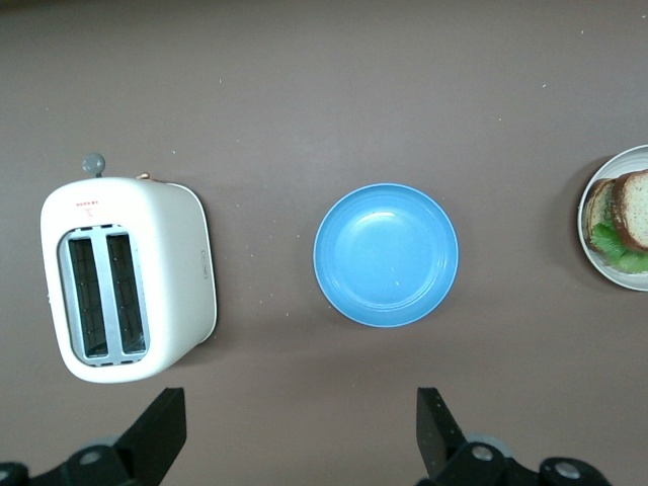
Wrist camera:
How far is the toaster beyond where the jaws currently end, along the gripper axis? approx. 10.6 in
How far is the blue plate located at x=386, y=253 beyond where the jaws currently end, along the gripper axis? approx. 15.6 in
Gripper aimed at the blue plate, within 2 in? no
For the hand to aim right at the toaster, up or down according to its camera? up
